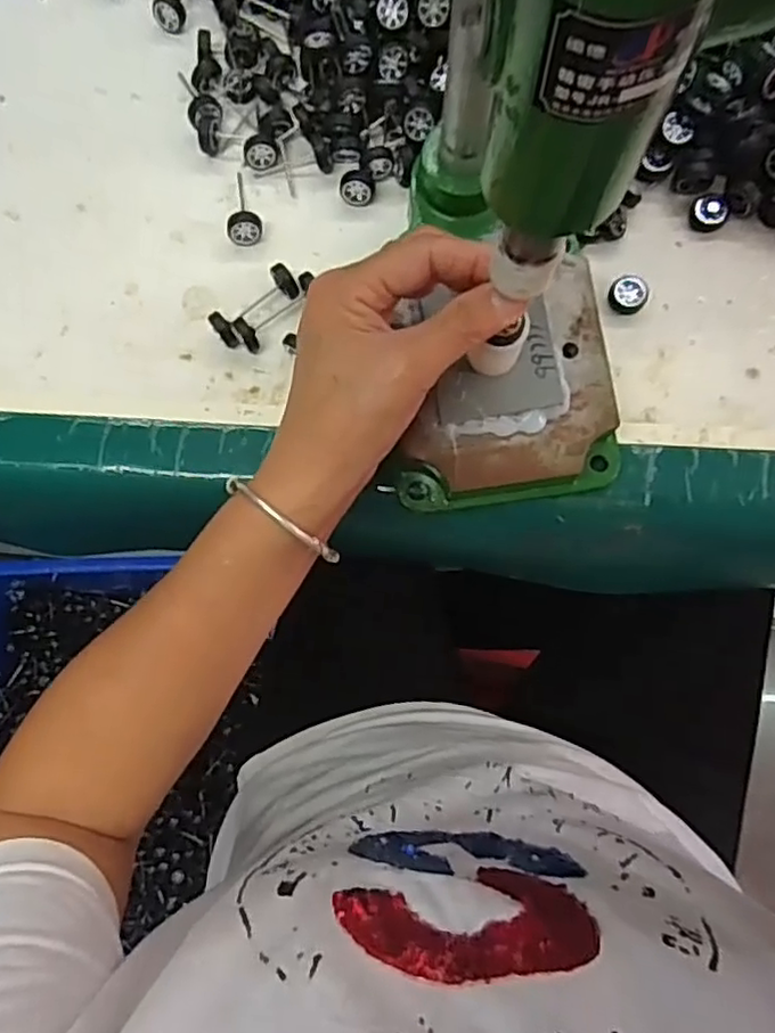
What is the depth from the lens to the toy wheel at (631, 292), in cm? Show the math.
Opposite edges: (607, 294), (650, 294)
True size parallel to the image plane ≈ 2.3 cm
Apparent size = 650 - 607 = 43 px
Focal length ≈ 710 px
Depth = focal length × true size / apparent size = 710 × 2.3 / 43 = 38.0 cm
